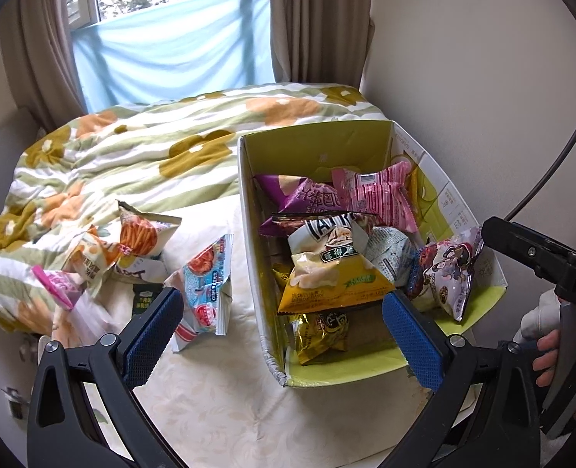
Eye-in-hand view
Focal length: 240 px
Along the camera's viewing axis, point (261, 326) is 0.169 metres out.
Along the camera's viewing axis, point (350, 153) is 0.372 metres out.
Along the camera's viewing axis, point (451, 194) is 0.253 metres out.
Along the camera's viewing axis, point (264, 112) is 0.846 metres out.
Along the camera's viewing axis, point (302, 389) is 0.241 metres out.
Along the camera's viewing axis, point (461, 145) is 0.672 metres out.
